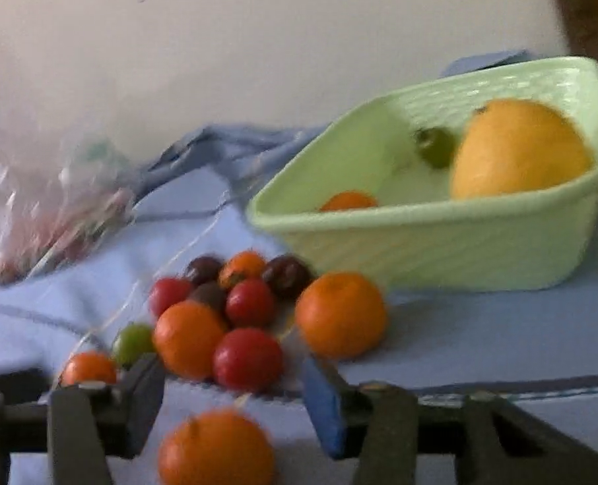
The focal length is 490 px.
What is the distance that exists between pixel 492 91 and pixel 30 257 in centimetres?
49.3

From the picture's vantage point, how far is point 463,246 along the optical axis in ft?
0.610

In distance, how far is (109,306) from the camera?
348 mm

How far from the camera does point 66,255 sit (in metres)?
0.488

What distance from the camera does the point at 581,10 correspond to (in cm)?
28.3

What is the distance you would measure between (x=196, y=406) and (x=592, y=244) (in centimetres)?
19.4

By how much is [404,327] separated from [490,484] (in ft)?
0.482

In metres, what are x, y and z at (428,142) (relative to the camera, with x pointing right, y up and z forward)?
(0.086, 0.066, 0.311)

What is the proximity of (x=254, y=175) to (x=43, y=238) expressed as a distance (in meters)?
0.251

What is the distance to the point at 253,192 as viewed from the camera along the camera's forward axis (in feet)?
1.371

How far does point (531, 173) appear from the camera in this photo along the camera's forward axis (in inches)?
7.04

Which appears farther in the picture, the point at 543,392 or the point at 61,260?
the point at 61,260

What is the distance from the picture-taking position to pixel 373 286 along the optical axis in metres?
0.209

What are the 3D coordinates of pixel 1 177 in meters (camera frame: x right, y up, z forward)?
(-0.329, 0.075, 0.473)

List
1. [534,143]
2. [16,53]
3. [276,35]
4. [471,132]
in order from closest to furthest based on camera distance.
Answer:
[534,143] < [471,132] < [276,35] < [16,53]

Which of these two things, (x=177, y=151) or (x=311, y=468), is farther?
(x=177, y=151)

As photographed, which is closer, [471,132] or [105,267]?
[471,132]

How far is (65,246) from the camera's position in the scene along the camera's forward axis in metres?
0.485

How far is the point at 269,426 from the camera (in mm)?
188

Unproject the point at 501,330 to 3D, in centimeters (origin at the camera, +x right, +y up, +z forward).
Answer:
(7.9, -3.4, 17.8)

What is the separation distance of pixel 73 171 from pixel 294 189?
1.121 feet

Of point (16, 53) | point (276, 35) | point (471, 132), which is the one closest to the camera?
point (471, 132)

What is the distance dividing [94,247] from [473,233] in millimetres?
427
